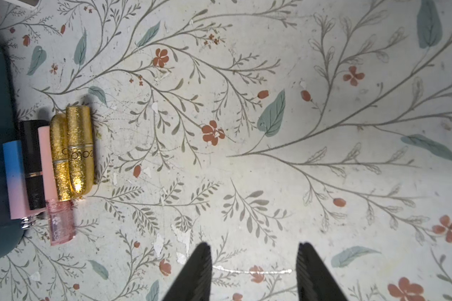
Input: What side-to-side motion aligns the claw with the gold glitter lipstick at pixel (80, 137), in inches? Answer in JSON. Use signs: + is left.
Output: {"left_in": 6.2}
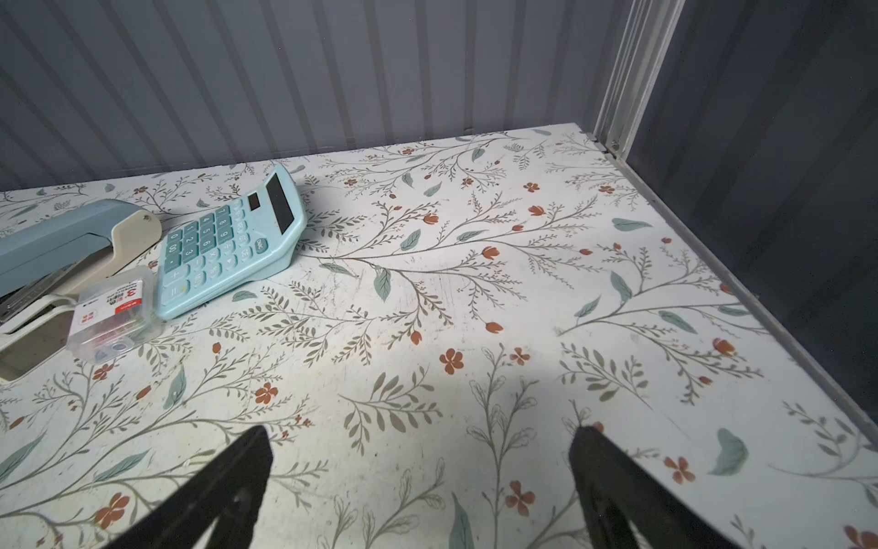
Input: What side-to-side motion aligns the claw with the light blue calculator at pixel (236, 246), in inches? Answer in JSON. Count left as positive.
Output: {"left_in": 6.9}
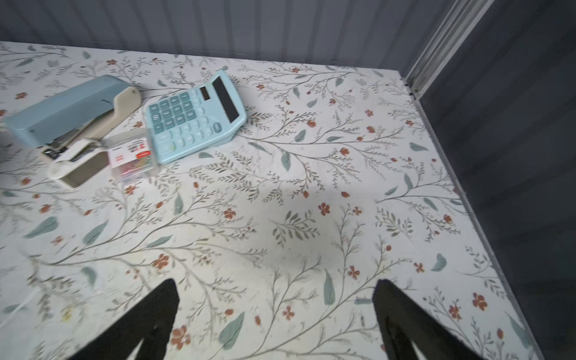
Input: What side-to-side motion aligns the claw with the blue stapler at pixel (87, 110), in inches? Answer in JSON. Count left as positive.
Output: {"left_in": 10.5}
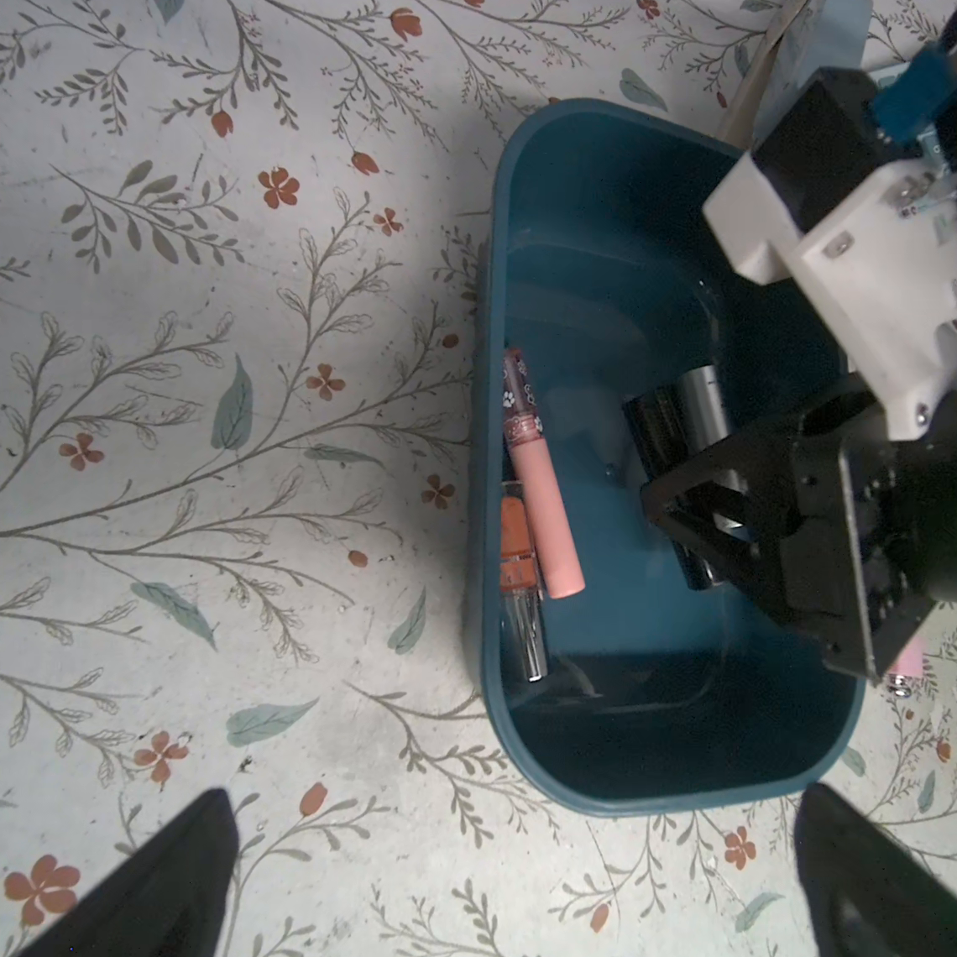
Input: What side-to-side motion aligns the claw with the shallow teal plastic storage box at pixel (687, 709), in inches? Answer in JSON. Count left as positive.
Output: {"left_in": -3.3}
